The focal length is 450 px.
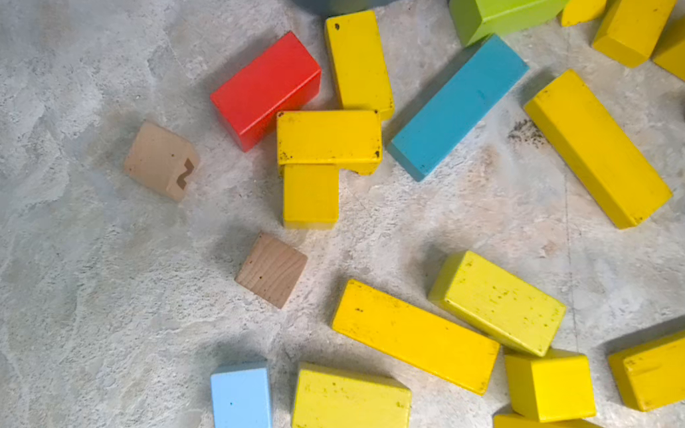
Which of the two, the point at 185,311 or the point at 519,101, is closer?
the point at 185,311

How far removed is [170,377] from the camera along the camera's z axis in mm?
241

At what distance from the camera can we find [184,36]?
27.3 cm

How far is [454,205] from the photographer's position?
27.9 centimetres

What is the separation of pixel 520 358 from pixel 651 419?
9.3 centimetres

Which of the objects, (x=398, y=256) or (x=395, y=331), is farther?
(x=398, y=256)

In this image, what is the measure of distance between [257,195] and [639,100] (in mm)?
241

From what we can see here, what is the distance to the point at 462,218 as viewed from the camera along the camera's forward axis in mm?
278

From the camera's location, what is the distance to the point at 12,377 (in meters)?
0.23

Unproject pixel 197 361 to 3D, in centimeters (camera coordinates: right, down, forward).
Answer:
(-8.4, 8.0, 24.5)

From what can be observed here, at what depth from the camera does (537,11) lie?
11.14 inches

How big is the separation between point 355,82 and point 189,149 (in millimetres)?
103

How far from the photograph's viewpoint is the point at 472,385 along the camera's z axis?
0.819 ft

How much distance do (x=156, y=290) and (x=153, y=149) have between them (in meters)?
0.08

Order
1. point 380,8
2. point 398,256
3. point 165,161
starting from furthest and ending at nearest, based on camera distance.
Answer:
point 380,8 > point 398,256 > point 165,161

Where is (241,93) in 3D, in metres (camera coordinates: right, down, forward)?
(-0.057, -0.061, 0.243)

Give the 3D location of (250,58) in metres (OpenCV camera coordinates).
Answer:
(-0.059, -0.090, 0.276)

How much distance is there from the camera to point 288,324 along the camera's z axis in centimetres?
25.5

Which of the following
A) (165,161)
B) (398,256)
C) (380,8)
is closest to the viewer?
(165,161)

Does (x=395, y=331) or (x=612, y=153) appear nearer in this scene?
(x=395, y=331)

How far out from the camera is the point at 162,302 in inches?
9.74

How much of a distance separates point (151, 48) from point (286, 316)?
0.17 meters

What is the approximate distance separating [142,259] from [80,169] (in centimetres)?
6.4
